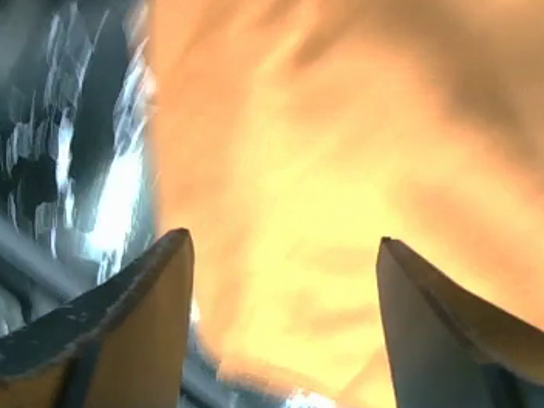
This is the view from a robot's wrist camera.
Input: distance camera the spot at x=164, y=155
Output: approximately 260 mm
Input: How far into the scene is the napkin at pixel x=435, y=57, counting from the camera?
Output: approximately 182 mm
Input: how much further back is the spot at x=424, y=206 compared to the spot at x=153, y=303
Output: approximately 104 mm
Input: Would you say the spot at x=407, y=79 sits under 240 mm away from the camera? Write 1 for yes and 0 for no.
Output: 1
